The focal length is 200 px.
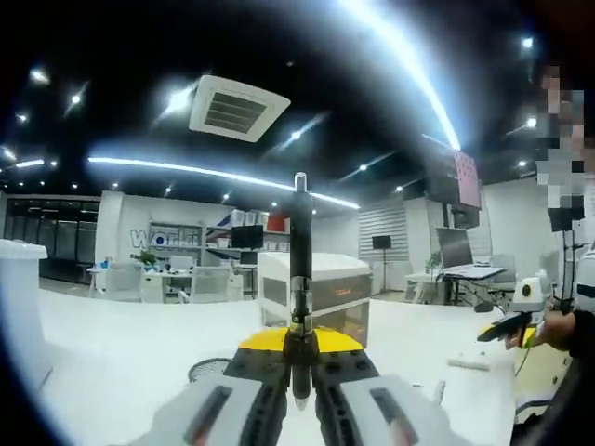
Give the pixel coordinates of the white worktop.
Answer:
(121, 353)

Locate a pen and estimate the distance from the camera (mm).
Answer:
(299, 278), 104 mm

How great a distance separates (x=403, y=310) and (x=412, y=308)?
2.64 inches

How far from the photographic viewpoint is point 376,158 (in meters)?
3.248

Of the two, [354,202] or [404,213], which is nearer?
[404,213]

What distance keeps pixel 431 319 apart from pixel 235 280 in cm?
251.8

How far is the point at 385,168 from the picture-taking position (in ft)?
11.819

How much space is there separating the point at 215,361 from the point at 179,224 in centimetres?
509.8

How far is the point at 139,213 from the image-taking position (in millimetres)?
3768

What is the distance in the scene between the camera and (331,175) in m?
3.989

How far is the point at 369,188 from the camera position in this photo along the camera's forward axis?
15.072 ft

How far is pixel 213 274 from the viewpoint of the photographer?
1.837 metres

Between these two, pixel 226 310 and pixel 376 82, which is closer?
pixel 226 310

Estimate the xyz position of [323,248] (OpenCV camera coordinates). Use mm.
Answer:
(753, 403, 6403)

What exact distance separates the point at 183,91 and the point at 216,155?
5.111 feet

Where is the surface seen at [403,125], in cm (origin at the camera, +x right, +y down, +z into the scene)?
(149.7, -162.1, 225.9)

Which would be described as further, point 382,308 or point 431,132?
point 431,132

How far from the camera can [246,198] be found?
5230 millimetres

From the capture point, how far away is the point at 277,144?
291.9 cm

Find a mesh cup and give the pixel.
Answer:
(209, 369)
